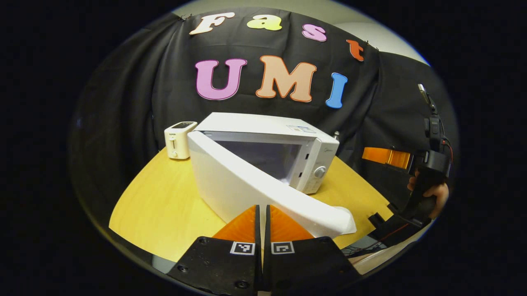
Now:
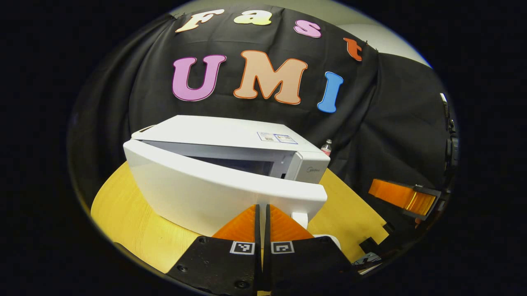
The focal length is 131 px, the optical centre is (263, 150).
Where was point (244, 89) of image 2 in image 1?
[265, 89]
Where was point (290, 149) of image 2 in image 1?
[312, 135]
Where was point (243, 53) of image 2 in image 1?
[261, 58]
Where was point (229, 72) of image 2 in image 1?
[250, 75]
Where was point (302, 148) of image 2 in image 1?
[320, 135]
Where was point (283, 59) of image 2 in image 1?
[295, 63]
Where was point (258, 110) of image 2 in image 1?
[276, 108]
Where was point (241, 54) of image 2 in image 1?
[260, 58]
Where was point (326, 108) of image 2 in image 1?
[334, 104]
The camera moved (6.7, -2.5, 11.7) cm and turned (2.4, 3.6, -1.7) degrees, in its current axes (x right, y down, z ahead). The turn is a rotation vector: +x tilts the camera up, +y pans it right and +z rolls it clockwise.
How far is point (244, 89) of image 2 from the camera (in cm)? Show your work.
Match in image 1: (265, 89)
Lens distortion: too large to triangulate
Estimated depth ≈ 57.0 cm
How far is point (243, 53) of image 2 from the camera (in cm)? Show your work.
Match in image 1: (261, 58)
Lens distortion: too large to triangulate
Estimated depth ≈ 46.7 cm
